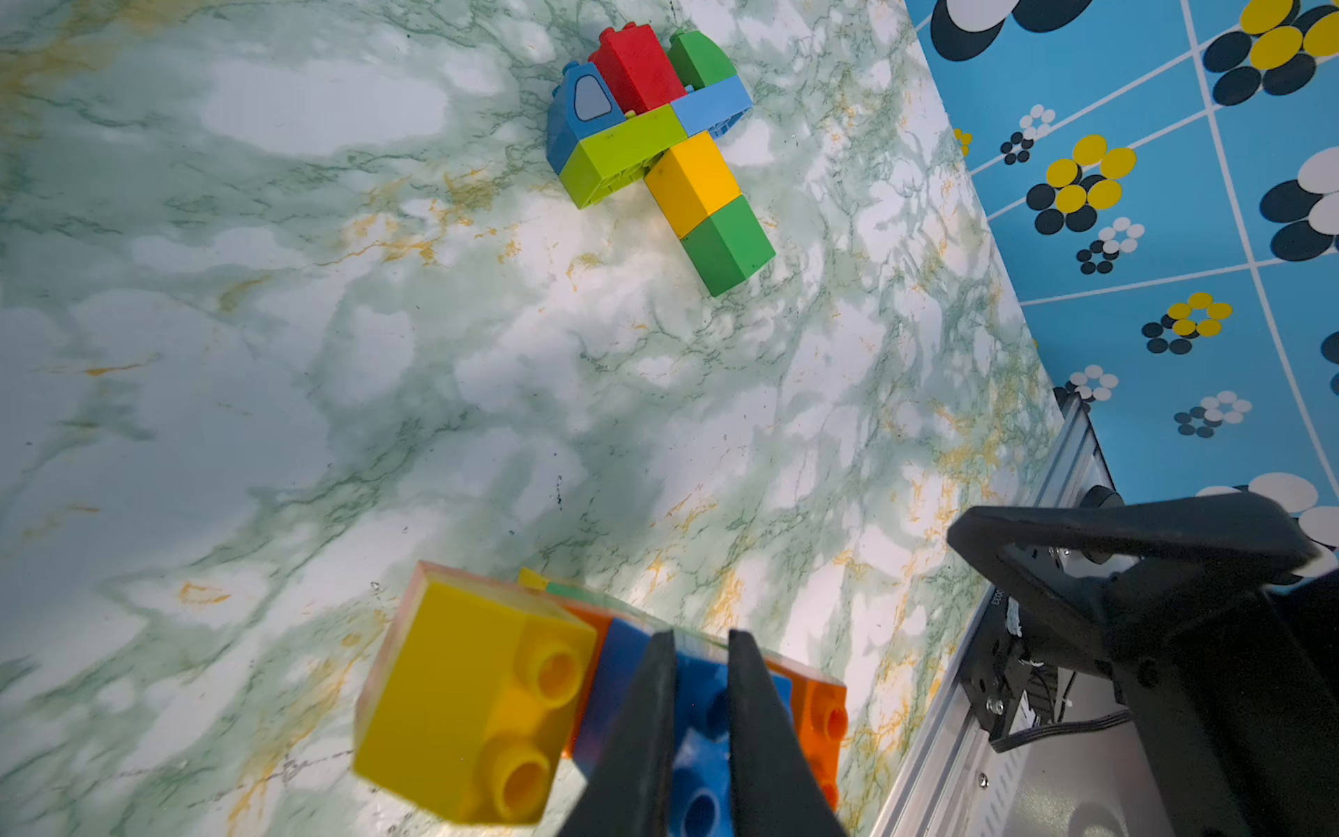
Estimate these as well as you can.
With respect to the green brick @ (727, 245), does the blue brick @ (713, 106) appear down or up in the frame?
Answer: up
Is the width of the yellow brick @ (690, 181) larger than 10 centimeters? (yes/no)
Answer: no
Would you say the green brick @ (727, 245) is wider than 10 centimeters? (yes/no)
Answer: no
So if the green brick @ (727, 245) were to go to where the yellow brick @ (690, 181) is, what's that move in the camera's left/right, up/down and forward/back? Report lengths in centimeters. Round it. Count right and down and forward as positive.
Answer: [-2, -3, -1]
